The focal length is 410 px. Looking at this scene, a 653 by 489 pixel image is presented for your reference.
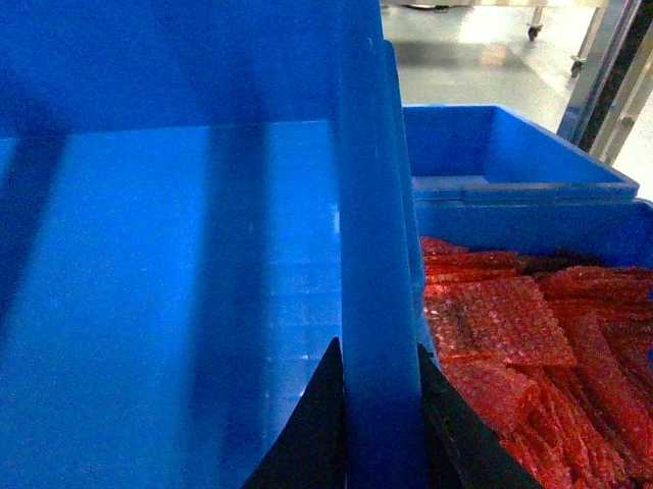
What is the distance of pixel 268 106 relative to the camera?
0.986 ft

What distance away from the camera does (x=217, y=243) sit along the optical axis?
0.906 feet

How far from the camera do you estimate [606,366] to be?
0.384 meters

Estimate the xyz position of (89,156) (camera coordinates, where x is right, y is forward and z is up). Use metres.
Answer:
(-0.189, 0.315, 0.074)

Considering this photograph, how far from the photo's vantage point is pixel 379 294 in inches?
3.47

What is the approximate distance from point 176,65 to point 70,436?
0.771 feet

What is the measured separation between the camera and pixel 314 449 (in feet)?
0.217

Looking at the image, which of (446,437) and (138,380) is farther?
(138,380)

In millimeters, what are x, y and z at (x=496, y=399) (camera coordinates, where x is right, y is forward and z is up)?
(139, 349, -127)

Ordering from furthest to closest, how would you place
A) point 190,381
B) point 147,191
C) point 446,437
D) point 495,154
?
point 495,154
point 147,191
point 190,381
point 446,437

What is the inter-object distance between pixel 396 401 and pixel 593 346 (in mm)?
412

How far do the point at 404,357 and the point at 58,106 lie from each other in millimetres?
345

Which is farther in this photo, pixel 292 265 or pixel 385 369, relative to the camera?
pixel 292 265

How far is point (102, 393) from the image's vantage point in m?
0.234

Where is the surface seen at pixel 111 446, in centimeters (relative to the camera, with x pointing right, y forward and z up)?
(-11.9, 21.7, -10.4)

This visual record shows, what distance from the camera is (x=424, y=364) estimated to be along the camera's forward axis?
0.287 feet

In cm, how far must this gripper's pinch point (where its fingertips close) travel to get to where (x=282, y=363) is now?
14.6

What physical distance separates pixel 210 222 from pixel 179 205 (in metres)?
0.029

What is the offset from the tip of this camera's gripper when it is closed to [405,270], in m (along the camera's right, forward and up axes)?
(0.007, -0.010, 0.019)

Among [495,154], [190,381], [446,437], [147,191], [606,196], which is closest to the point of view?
[446,437]

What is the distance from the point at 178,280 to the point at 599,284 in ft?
1.443

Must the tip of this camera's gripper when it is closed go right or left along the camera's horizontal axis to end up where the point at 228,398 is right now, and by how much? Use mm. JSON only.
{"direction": "left", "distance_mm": 68}

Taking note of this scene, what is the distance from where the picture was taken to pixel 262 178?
0.966 feet

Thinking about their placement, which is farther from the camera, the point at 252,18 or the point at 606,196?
the point at 606,196

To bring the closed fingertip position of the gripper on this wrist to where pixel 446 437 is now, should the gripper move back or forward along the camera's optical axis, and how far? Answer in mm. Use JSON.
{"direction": "back", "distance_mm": 31}

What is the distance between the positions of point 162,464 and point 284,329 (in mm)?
94

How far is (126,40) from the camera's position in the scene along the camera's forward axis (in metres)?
0.256
